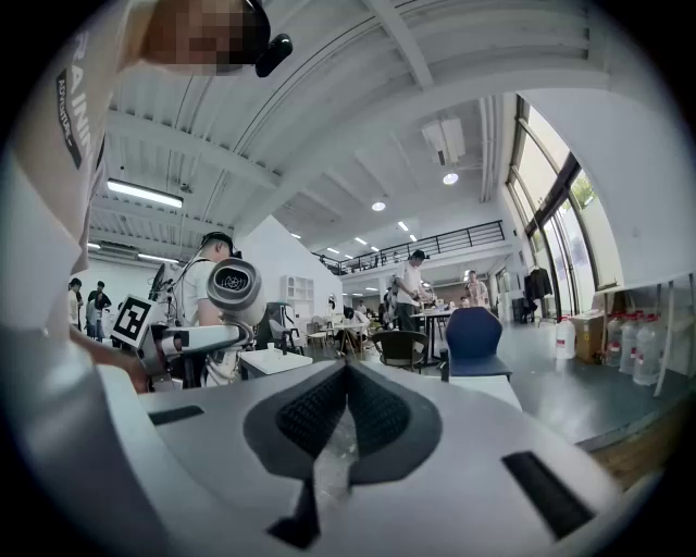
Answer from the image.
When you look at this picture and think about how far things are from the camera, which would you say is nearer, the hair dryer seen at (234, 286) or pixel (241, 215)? the hair dryer seen at (234, 286)
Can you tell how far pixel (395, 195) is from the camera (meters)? 6.627m
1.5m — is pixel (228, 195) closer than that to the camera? no
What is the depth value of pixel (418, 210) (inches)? 249.5in
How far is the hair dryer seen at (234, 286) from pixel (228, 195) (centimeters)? 278.2cm
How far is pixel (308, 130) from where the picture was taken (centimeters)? 126.0cm
